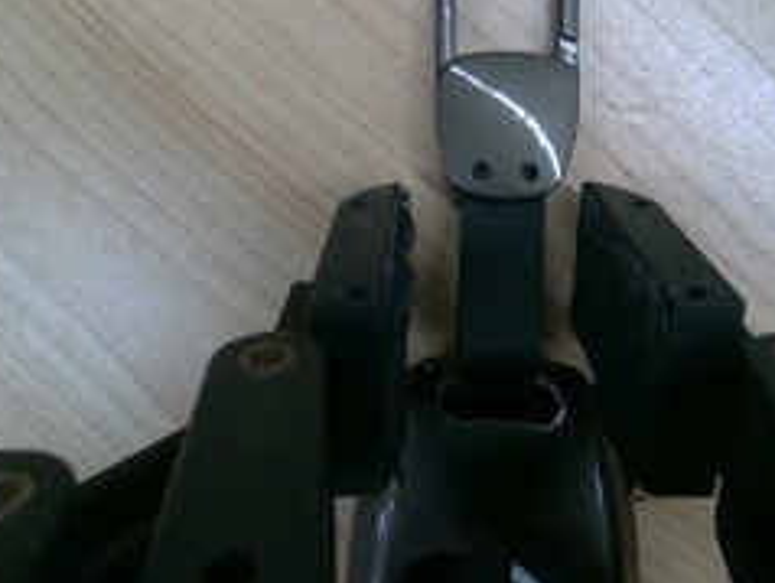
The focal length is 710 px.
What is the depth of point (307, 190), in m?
0.113
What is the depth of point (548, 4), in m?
0.110
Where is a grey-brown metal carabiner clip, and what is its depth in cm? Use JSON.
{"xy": [506, 92], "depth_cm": 10.2}
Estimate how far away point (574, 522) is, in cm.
8.0
